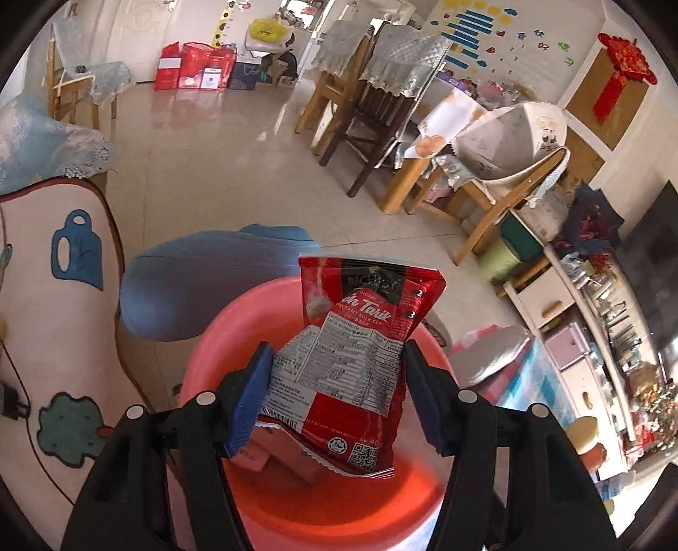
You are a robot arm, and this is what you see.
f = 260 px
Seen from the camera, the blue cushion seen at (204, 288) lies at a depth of 0.22 meters.
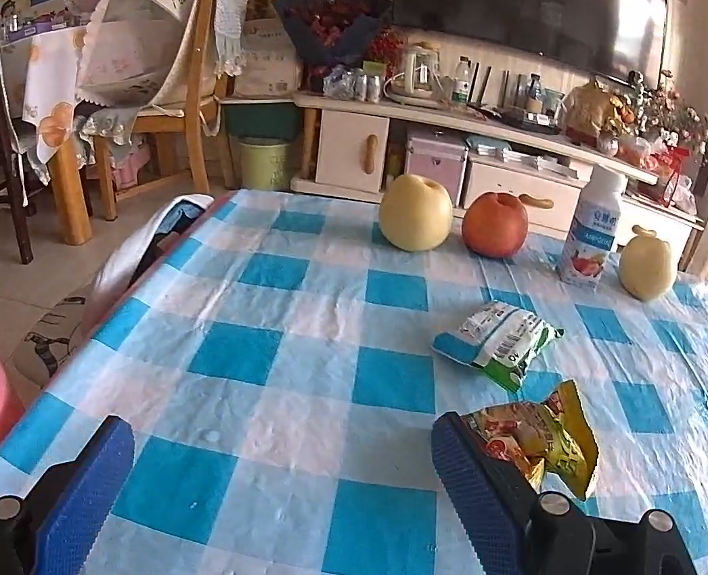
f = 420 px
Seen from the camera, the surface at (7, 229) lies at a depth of 1.29 meters.
